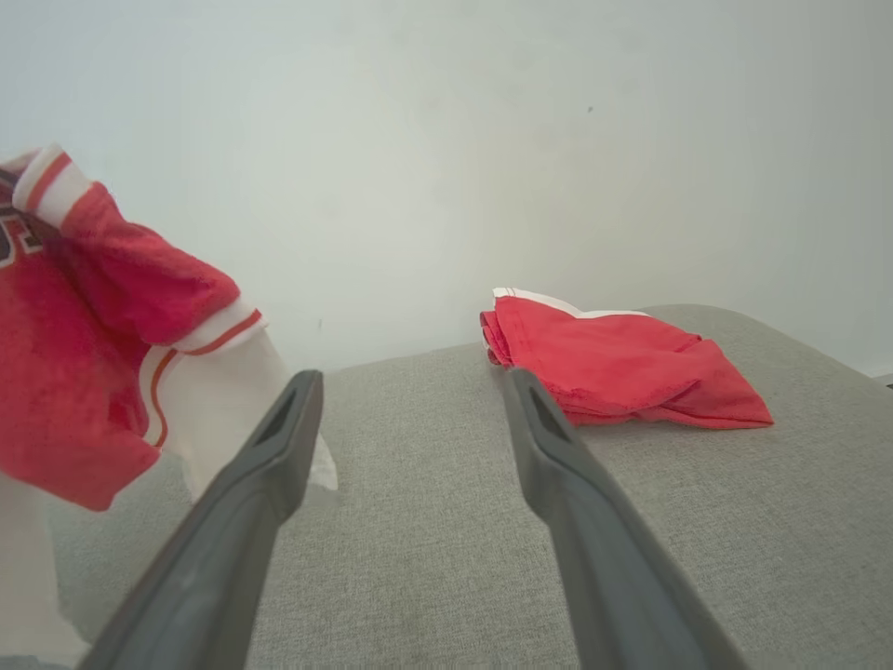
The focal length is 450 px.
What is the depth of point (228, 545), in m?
0.07
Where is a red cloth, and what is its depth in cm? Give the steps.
Position in the image: (621, 366)
Endpoints: (488, 346), (758, 395)
Size in pixels = √((758 − 488)² + (395 − 346)²) = 274 px
True size ≈ 17.1 cm
Depth = focal length × true size ÷ size in pixels = 450 × 17.1 ÷ 274 = 28.1 cm
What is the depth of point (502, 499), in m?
0.25
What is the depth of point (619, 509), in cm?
7.1
